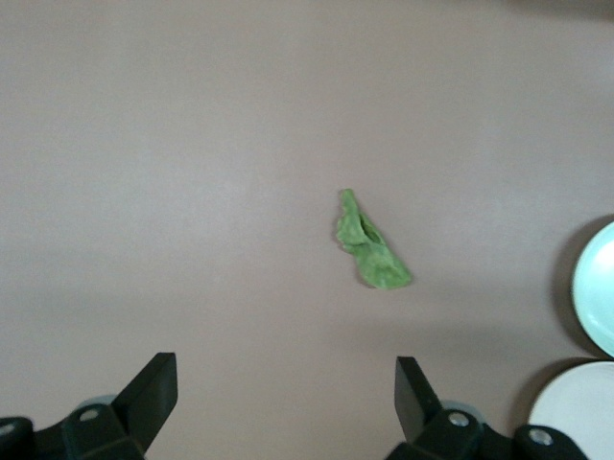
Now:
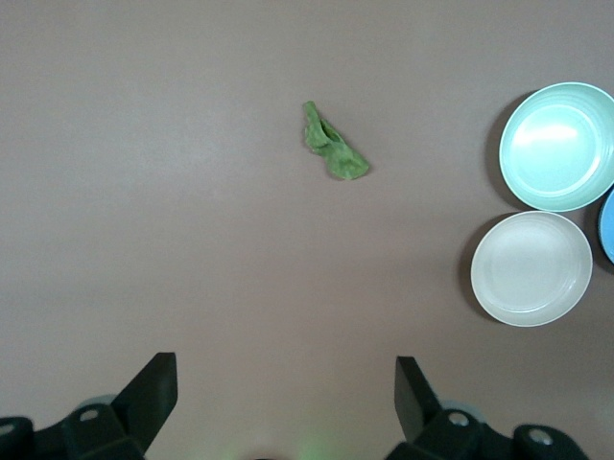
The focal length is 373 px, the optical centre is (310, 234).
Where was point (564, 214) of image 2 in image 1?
out of view
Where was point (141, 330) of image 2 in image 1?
hidden
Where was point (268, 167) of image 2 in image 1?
[286, 259]
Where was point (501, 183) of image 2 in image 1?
[571, 318]
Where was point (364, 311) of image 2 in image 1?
out of view
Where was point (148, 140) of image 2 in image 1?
[147, 206]
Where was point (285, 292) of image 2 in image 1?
[283, 420]
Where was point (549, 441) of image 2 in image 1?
on the gripper
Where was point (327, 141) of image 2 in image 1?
[365, 240]
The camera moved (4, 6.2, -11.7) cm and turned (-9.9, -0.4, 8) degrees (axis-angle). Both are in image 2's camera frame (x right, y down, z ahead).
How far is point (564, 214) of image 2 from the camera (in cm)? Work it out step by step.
Match in image 1: out of view, so can't triangulate
Depth by eye ≈ 61.5 cm
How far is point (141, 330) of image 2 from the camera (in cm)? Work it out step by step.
Match in image 1: hidden, so can't triangulate
Depth by eye ≈ 66.6 cm
